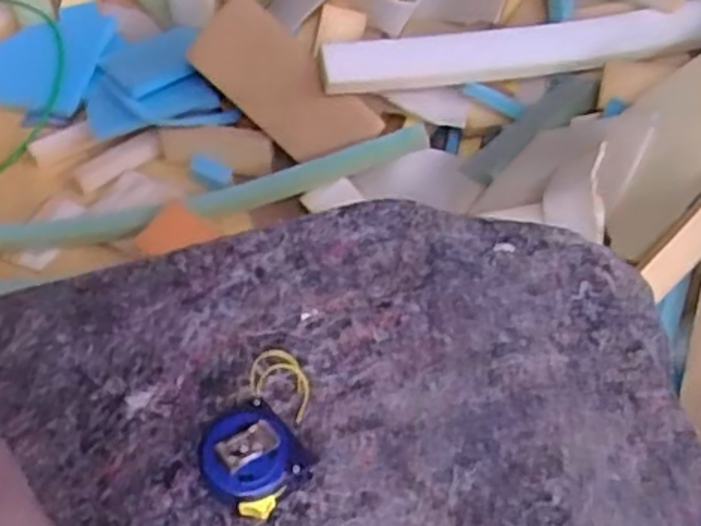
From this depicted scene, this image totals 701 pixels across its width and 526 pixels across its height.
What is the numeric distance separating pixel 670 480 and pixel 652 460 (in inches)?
0.58

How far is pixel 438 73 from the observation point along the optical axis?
1337 millimetres

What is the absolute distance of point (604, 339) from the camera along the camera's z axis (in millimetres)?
567

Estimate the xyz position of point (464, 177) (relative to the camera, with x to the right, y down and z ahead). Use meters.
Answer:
(0.177, -0.134, 1.334)

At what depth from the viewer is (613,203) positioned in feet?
3.64

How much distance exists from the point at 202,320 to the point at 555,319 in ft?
0.76

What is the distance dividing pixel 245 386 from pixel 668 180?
765mm

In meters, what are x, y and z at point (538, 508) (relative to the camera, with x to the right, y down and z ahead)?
(0.104, 0.136, 0.476)

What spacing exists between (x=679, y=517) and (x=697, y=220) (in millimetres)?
662

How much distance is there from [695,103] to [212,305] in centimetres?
79.1

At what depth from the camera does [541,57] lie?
52.34 inches

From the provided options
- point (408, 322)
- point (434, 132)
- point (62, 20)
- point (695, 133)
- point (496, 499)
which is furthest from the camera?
point (62, 20)

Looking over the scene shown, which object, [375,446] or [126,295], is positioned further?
[126,295]

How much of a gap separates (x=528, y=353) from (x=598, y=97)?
2.955 feet

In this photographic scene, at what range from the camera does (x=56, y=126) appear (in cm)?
155.0

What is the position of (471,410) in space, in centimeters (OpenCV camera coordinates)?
(7.2, 8.8, 51.1)

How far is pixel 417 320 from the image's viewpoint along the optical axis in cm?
54.7

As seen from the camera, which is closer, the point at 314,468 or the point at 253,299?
the point at 314,468

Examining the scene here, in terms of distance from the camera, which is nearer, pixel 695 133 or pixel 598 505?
pixel 598 505

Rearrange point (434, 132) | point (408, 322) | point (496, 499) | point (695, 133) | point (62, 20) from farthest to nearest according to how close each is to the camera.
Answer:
1. point (62, 20)
2. point (434, 132)
3. point (695, 133)
4. point (408, 322)
5. point (496, 499)

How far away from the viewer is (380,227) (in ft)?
1.94

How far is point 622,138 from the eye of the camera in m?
1.10

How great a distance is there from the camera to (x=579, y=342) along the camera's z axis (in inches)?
22.02
